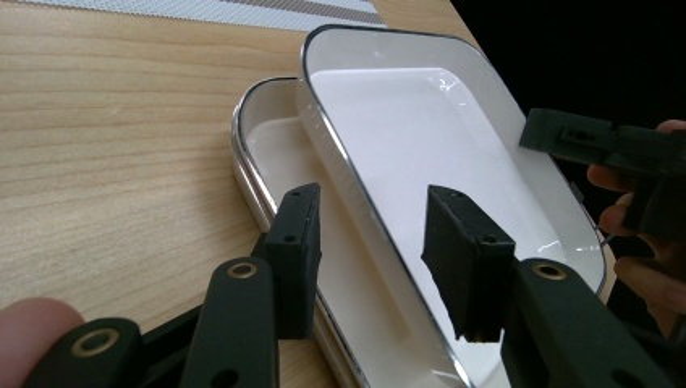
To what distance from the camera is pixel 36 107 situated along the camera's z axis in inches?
4.21

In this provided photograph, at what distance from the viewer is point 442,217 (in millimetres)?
90

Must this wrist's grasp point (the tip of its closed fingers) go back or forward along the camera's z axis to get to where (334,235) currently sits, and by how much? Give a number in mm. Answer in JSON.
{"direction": "forward", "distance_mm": 28}

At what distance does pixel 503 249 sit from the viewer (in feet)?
0.233

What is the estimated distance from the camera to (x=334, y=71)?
18.4cm

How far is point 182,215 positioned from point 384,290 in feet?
0.276

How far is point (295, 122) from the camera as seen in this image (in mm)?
162

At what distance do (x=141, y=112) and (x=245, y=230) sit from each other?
0.057m

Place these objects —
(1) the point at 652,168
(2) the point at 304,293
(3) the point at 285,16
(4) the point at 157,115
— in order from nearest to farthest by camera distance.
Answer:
(2) the point at 304,293 < (4) the point at 157,115 < (1) the point at 652,168 < (3) the point at 285,16

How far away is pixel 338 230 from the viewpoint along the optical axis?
5.70 inches

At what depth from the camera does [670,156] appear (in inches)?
6.29

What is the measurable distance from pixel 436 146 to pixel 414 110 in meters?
0.025

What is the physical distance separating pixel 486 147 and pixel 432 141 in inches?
1.69

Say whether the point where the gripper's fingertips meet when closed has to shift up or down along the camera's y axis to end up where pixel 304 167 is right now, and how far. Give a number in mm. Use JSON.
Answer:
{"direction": "up", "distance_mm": 19}

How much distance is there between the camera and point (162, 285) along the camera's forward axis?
107mm

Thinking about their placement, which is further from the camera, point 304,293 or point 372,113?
point 372,113

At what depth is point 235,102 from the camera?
0.504 ft

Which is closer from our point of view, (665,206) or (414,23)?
(665,206)

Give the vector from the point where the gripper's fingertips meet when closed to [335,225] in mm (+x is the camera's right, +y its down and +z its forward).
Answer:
(-13, 5, 31)

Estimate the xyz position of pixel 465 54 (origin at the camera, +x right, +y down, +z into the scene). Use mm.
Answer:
(78, -89, 223)

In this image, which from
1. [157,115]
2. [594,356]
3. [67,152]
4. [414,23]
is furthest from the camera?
[414,23]

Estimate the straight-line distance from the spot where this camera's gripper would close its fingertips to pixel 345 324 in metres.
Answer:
0.048

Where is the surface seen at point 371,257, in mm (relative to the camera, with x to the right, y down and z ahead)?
(12, 27, 149)

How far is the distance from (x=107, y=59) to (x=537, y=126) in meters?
0.208

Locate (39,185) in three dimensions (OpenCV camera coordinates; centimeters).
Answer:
(-8.7, -0.3, 9.9)

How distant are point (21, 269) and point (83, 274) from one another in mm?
13
